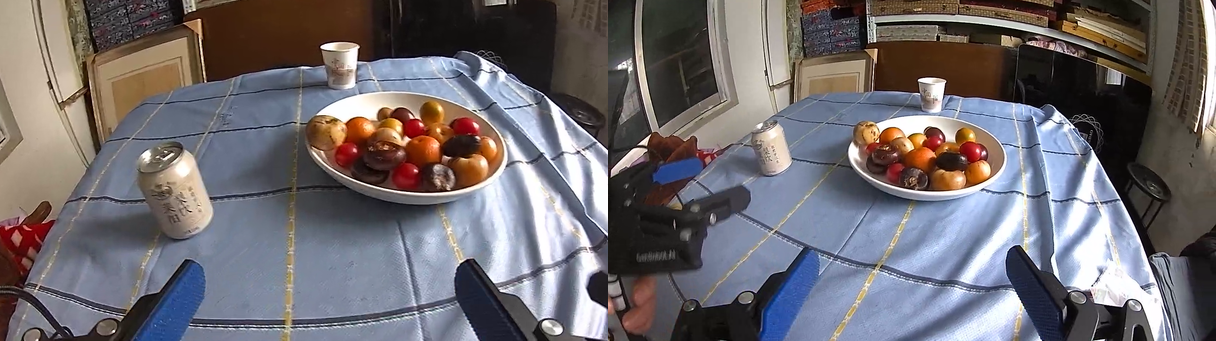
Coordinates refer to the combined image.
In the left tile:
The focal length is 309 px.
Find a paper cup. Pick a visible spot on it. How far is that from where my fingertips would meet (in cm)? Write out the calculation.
Where the fingertips would meet: pixel (329, 257), depth ≈ 13.1 cm
Paper cup: pixel (339, 65), depth ≈ 56.3 cm
Ahead = object depth − fingertip depth = 56.3 − 13.1 = 43.2 cm
Right of the fingertips ≈ 1.9 cm
Down from the fingertips ≈ -25.1 cm
Total distance = √(ahead² + right² + down²) = √(43.2² + 1.9² + (-25.1)²) = 50.0 cm
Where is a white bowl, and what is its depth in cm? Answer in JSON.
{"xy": [400, 99], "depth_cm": 47.9}
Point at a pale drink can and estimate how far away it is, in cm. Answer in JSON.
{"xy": [174, 192], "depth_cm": 26.6}
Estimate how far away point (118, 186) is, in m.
0.378
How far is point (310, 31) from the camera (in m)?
1.278
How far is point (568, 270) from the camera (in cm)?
22.8
